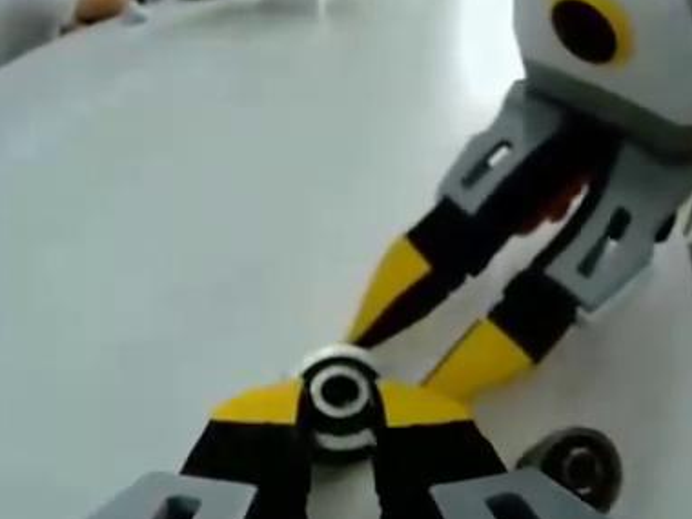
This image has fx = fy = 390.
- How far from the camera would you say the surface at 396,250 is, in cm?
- Approx. 15.2 centimetres
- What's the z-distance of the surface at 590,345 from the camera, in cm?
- Approx. 16.1 centimetres
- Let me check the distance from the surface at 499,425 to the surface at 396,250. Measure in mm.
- Approx. 85 millimetres
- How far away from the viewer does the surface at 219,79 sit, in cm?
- Approx. 37.6 centimetres
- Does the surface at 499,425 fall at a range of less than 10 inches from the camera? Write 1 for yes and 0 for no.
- 1
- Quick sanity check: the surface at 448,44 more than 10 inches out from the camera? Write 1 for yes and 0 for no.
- 1
